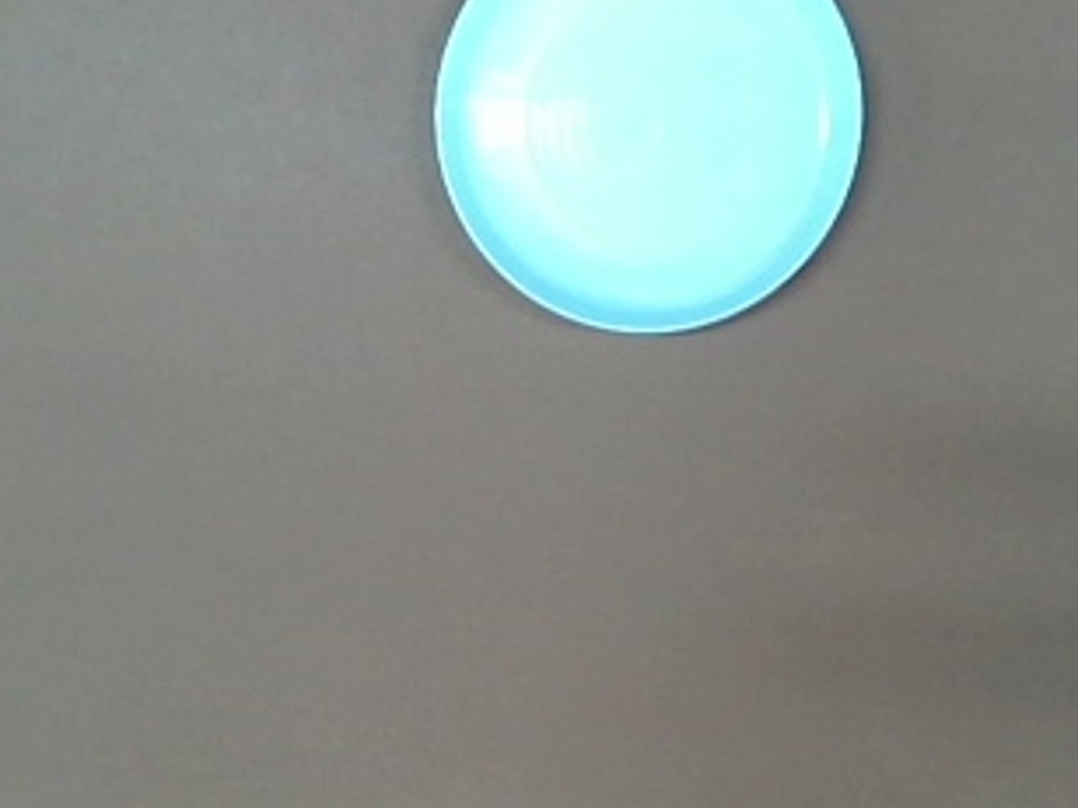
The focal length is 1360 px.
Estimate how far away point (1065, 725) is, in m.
0.65
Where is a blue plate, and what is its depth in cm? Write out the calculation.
Location: (652, 103)
Edges: (439, 113), (859, 113)
Size in pixels = 859 - 439 = 420 px
Physical size ≈ 18.3 cm
Depth = focal length * physical size / size in pixels = 1360 * 18.3 / 420 = 59.3 cm
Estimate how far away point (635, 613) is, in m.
0.65
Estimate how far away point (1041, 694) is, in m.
0.64
